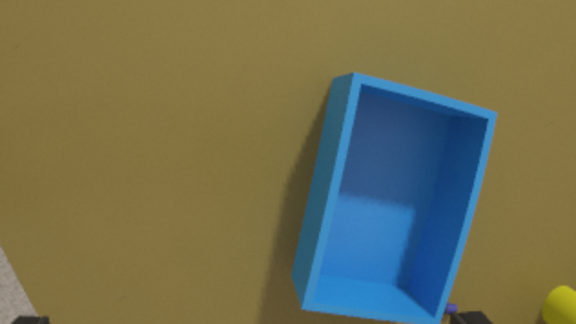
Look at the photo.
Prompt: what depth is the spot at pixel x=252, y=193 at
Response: 27.4 cm.

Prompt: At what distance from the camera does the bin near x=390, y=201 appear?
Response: 28.1 cm.

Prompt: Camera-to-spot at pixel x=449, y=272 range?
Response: 24.0 cm.

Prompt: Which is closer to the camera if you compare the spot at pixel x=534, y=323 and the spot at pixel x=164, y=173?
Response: The spot at pixel x=164, y=173.

